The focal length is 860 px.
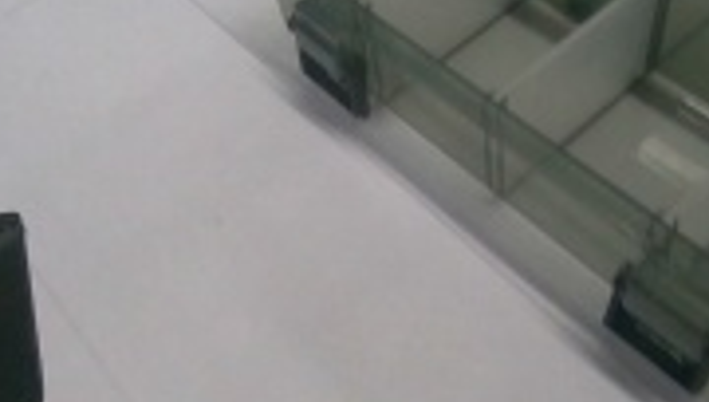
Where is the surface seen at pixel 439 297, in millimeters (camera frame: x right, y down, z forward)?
(22, 25, 218)

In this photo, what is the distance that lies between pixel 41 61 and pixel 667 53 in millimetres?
199

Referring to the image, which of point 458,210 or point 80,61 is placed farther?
point 80,61

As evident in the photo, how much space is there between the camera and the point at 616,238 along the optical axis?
0.616 feet

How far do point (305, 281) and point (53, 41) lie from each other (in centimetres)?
13.4

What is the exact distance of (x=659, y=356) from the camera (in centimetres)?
19.3

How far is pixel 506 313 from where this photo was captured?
0.698 feet

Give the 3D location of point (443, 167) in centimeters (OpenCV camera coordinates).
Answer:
(2.5, -0.9, 23.9)

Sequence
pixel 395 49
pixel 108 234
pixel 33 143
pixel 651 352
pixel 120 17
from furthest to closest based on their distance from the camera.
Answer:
pixel 120 17
pixel 33 143
pixel 108 234
pixel 395 49
pixel 651 352

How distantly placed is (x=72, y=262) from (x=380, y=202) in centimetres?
8.7

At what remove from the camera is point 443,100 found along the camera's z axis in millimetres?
216

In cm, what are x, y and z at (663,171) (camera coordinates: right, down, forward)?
(8.3, -0.8, 22.7)

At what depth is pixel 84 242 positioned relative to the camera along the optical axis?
243 millimetres

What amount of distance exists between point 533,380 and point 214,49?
0.489ft

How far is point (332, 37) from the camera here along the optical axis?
231mm

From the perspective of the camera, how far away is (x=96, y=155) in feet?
0.855

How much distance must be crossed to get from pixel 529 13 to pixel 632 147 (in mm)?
58

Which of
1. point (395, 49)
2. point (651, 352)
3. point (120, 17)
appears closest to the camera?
point (651, 352)

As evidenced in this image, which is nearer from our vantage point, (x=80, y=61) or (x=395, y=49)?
(x=395, y=49)

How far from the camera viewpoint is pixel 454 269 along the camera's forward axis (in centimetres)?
22.1

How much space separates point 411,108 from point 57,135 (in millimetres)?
113

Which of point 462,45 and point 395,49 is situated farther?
point 462,45

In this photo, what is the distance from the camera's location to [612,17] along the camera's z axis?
21.0 cm
